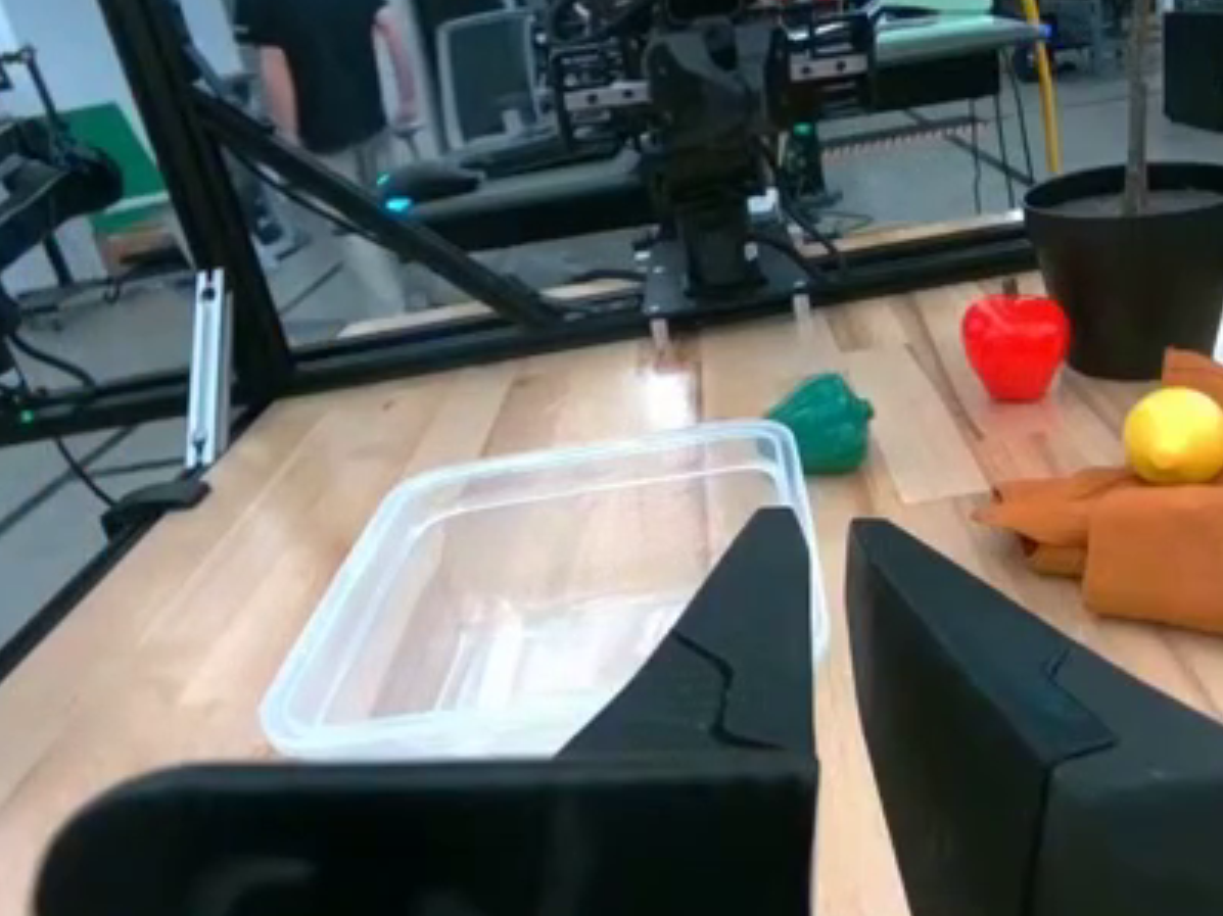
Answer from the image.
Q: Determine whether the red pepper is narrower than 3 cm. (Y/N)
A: N
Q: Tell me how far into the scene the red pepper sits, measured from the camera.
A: 52.8 cm, roughly.
